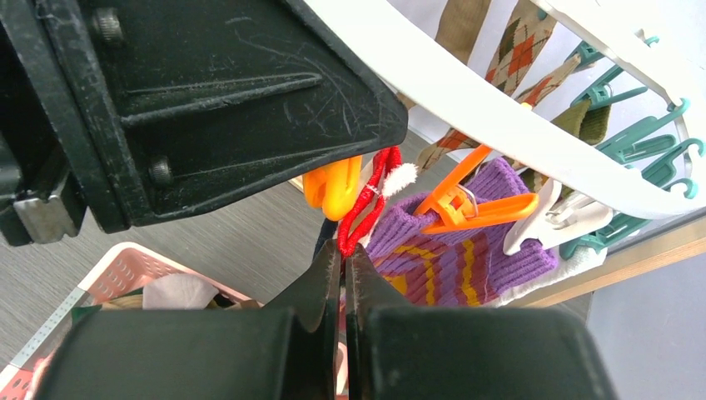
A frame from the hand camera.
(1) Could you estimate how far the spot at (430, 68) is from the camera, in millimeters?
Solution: About 100 mm from the camera.
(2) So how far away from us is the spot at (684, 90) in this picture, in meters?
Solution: Close to 0.241 m.
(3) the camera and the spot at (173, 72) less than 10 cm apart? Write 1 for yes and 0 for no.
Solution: 1
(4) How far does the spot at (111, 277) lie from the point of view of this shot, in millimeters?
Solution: Around 397 mm.
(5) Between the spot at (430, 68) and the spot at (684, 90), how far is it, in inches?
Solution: Around 9.9 in.
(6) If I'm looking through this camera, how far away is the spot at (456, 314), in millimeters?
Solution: About 34 mm from the camera.
